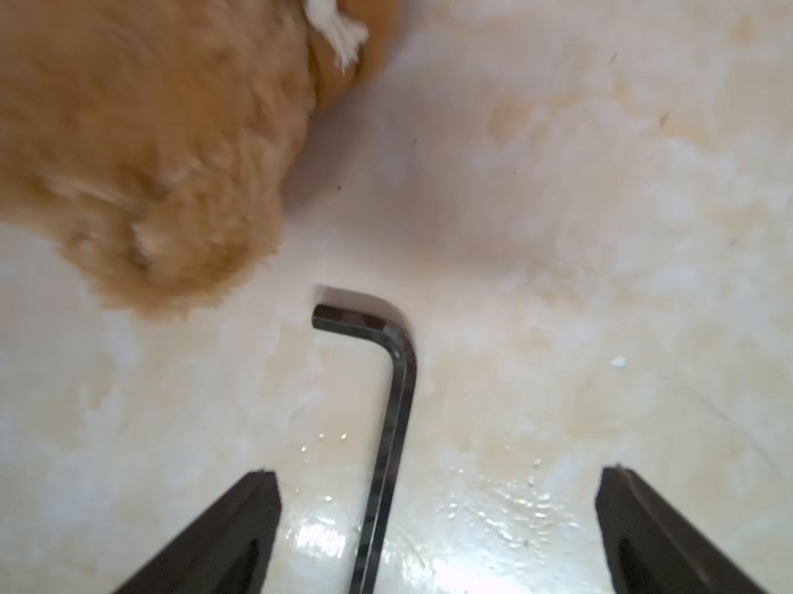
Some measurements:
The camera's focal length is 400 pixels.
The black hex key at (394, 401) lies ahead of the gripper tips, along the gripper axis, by 64 mm.
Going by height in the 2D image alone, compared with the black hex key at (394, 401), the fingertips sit lower.
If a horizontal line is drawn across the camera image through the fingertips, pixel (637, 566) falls below it.
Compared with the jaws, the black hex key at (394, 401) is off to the left.
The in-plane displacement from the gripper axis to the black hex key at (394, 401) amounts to 17 mm to the left and 36 mm down.
